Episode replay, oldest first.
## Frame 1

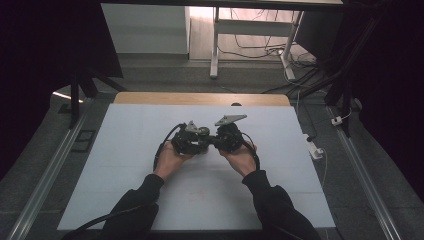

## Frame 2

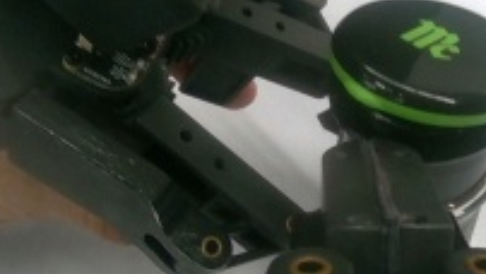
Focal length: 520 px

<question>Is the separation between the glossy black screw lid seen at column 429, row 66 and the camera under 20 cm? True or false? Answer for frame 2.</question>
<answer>true</answer>
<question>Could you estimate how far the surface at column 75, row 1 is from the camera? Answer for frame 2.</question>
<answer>Roughly 9.8 cm.</answer>
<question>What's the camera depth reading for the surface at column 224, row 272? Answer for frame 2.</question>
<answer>Somewhere near 20.5 cm.</answer>
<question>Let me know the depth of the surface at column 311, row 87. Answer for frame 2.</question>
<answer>16.1 cm from the camera.</answer>
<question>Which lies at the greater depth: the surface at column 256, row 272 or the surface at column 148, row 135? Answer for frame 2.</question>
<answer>Probably the surface at column 256, row 272.</answer>
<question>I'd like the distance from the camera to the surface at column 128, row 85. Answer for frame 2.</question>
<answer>Somewhere near 11.3 cm.</answer>
